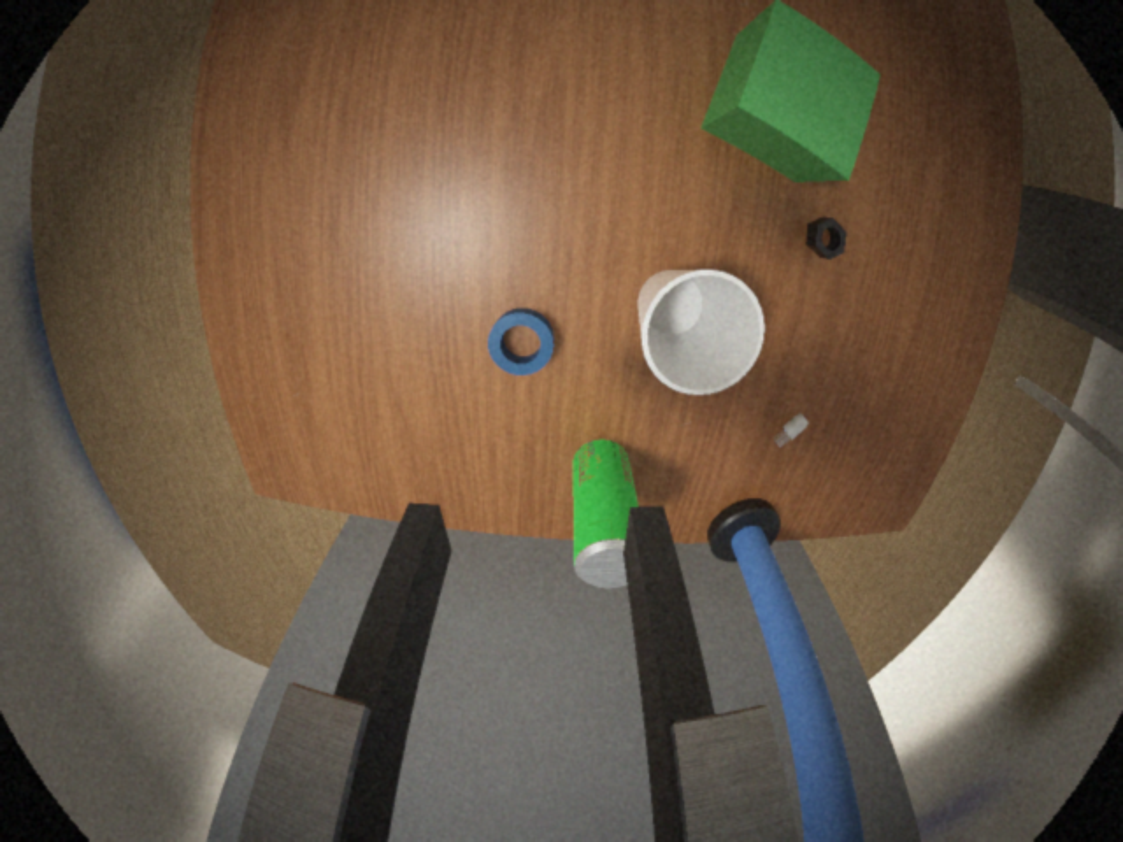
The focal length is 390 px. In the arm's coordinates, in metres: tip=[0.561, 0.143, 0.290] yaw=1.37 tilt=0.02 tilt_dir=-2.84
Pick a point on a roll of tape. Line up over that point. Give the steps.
Roll of tape: pixel (513, 358)
Going straight down, the gripper lands at: (554, 336)
Gap right in the image ≈ -0.033 m
Gap up in the image ≈ -0.016 m
Image right, in the arm's axes = (cos(yaw), sin(yaw)) = (cos(1.37), sin(1.37)) = (0.199, 0.980)
Image up, in the arm's axes = (-sin(yaw), cos(yaw)) = (-0.980, 0.199)
Move = gap right × image right + gap up × image up = -0.033 × (0.199, 0.980) + (-0.016) × (-0.980, 0.199) = (0.009, -0.036) m
Target = tip + move = (0.561, 0.143) + (0.009, -0.036) = (0.570, 0.107) m
Distance to move = √(0.009² + (-0.036)²) = 0.037 m
Lined up to begin with (within 0.02 m)? 0.037 ≥ 0.02, so no
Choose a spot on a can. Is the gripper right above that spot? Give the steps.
Can: pixel (600, 513)
Going straight down, the gripper lands at: (554, 336)
Gap right in the image ≈ 0.036 m
Gap up in the image ≈ -0.097 m
Image right, in the arm's axes = (cos(yaw), sin(yaw)) = (cos(1.37), sin(1.37)) = (0.199, 0.980)
Image up, in the arm's axes = (-sin(yaw), cos(yaw)) = (-0.980, 0.199)
Move = gap right × image right + gap up × image up = 0.036 × (0.199, 0.980) + (-0.097) × (-0.980, 0.199) = (0.102, 0.016) m
Target = tip + move = (0.561, 0.143) + (0.102, 0.016) = (0.663, 0.159) m
Distance to move = √(0.102² + 0.016²) = 0.103 m
Lined up (within 0.02 m)? 0.103 ≥ 0.02, so no
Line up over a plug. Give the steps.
Plug: pixel (790, 430)
Going straight down, the gripper lands at: (554, 336)
Gap right in the image ≈ 0.233 m
Gap up in the image ≈ -0.082 m
Image right, in the arm's axes = (cos(yaw), sin(yaw)) = (cos(1.37), sin(1.37)) = (0.199, 0.980)
Image up, in the arm's axes = (-sin(yaw), cos(yaw)) = (-0.980, 0.199)
Move = gap right × image right + gap up × image up = 0.233 × (0.199, 0.980) + (-0.082) × (-0.980, 0.199) = (0.127, 0.212) m
Target = tip + move = (0.561, 0.143) + (0.127, 0.212) = (0.688, 0.355) m
Distance to move = √(0.127² + 0.212²) = 0.247 m
Lined up to begin with (within 0.02 m)? 0.247 ≥ 0.02, so no
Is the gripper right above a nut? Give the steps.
Nut: pixel (834, 242)
Going straight down, the gripper lands at: (554, 336)
Gap right in the image ≈ 0.239 m
Gap up in the image ≈ 0.103 m
Image right, in the arm's axes = (cos(yaw), sin(yaw)) = (cos(1.37), sin(1.37)) = (0.199, 0.980)
Image up, in the arm's axes = (-sin(yaw), cos(yaw)) = (-0.980, 0.199)
Move = gap right × image right + gap up × image up = 0.239 × (0.199, 0.980) + 0.103 × (-0.980, 0.199) = (-0.053, 0.255) m
Target = tip + move = (0.561, 0.143) + (-0.053, 0.255) = (0.508, 0.398) m
Distance to move = √((-0.053)² + 0.255²) = 0.260 m
Lined up (within 0.02 m)? 0.260 ≥ 0.02, so no
